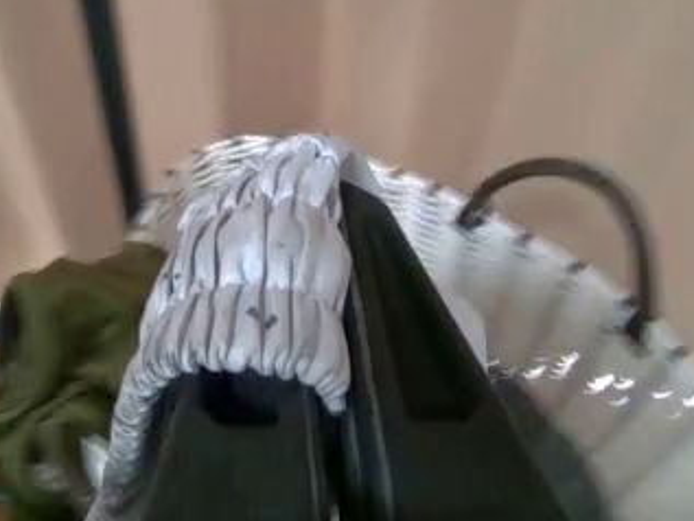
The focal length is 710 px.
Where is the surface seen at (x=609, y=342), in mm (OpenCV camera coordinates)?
(155, 49, 452)

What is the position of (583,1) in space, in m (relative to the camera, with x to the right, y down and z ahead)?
(0.196, -0.219, 0.617)

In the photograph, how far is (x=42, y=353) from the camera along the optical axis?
36.2 centimetres

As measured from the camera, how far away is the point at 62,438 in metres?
0.357

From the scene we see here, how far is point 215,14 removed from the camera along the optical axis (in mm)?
605

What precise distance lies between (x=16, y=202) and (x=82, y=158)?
11.1 cm

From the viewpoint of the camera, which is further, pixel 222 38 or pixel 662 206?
pixel 662 206

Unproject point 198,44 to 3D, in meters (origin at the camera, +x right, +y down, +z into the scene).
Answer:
(-0.136, -0.196, 0.630)

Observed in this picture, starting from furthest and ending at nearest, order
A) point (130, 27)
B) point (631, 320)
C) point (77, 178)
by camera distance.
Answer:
1. point (77, 178)
2. point (130, 27)
3. point (631, 320)

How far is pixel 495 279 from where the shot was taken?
50.8 centimetres

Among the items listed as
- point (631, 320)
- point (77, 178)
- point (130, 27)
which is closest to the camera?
point (631, 320)

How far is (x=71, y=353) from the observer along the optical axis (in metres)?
0.380

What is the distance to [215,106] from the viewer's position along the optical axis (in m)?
0.682

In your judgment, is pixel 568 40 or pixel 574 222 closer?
pixel 568 40

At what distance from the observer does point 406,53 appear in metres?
0.648

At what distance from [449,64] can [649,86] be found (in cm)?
18.9

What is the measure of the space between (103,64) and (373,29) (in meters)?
0.247

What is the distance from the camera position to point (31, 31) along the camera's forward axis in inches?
24.42

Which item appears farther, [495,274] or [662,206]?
[662,206]

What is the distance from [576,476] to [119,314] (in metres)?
0.334

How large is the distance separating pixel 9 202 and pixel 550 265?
0.609 meters

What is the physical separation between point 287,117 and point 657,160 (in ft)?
1.259

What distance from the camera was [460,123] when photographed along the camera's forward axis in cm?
71.4
